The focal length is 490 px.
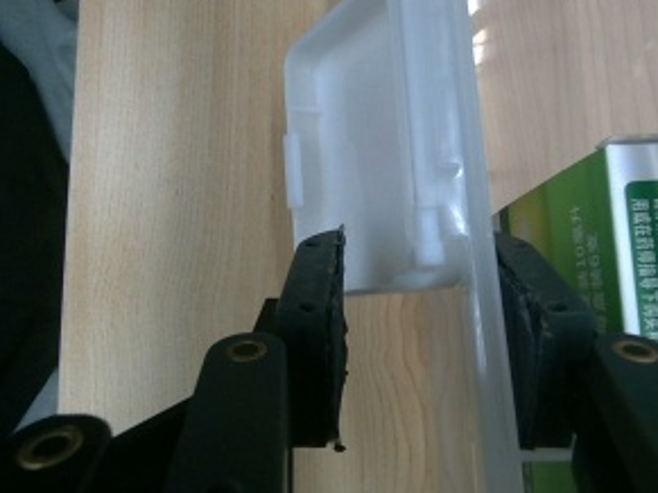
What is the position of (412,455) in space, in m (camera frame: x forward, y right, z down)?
(0.168, 0.029, 0.072)

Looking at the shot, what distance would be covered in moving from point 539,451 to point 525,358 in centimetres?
1.5

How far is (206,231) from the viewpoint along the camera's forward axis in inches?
7.16

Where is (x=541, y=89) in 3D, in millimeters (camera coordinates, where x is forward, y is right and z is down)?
(182, 82, -60)

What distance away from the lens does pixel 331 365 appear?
3.05 inches

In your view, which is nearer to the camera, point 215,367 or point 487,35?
point 215,367

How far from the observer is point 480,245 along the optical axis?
0.068 metres

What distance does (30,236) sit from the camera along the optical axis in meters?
0.256

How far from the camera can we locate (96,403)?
6.98 inches

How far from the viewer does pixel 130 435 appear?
2.54 inches

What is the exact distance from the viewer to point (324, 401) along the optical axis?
0.077 meters

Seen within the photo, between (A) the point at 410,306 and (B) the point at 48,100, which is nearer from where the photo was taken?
(A) the point at 410,306

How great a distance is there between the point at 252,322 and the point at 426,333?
0.062 m

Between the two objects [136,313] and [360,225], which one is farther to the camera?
[136,313]

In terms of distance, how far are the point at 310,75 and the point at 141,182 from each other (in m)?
0.093

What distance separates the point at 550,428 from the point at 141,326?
146mm

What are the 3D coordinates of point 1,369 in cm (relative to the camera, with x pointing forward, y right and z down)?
(25.7, -16.3, 6.1)

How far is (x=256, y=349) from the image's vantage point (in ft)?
0.240

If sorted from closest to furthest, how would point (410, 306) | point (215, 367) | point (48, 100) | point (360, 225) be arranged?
point (215, 367)
point (360, 225)
point (410, 306)
point (48, 100)

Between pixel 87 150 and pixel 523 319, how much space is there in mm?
171

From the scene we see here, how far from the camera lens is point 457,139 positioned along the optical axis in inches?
3.13

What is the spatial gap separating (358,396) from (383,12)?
126mm

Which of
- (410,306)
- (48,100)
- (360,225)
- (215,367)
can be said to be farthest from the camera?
(48,100)
